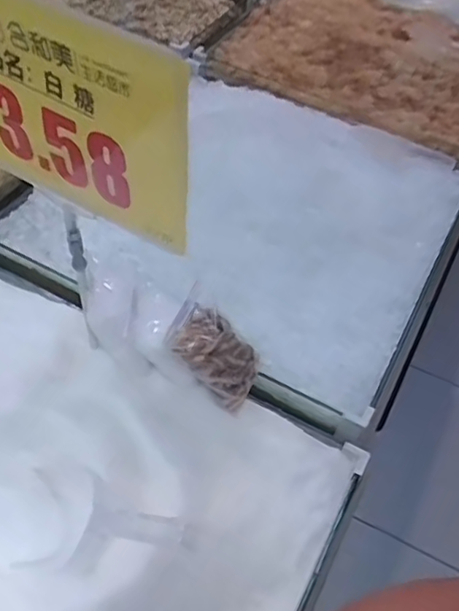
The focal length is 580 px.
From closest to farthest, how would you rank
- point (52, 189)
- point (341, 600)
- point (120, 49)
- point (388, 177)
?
point (120, 49), point (52, 189), point (388, 177), point (341, 600)

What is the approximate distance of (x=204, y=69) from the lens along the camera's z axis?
1.473m

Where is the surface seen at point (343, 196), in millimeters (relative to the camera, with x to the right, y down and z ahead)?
(210, -200, 1092)

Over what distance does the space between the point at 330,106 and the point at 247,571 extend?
1.103m

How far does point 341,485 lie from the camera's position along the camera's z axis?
0.802 metres

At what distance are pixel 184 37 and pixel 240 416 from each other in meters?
1.109

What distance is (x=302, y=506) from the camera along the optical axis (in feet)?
2.558

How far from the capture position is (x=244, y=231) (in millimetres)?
986

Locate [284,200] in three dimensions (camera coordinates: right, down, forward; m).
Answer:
(0.096, -0.183, 1.026)

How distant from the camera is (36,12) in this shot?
50.1cm

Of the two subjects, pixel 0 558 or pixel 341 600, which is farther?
pixel 341 600

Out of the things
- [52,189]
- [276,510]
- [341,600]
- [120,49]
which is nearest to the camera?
[120,49]

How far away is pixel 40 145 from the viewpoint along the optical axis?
61.5cm

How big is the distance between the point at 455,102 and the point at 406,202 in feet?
1.752

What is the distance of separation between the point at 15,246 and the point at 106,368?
1.132ft

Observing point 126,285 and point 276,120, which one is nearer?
point 126,285

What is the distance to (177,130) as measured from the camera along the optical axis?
497mm

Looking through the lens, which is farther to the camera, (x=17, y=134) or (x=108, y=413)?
(x=108, y=413)

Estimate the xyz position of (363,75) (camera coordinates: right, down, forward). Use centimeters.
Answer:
(33.1, -56.6, 148.1)

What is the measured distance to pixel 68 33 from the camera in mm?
496

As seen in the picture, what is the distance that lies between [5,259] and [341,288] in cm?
58.7

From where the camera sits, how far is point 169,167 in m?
0.535

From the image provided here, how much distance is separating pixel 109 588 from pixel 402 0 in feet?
5.974
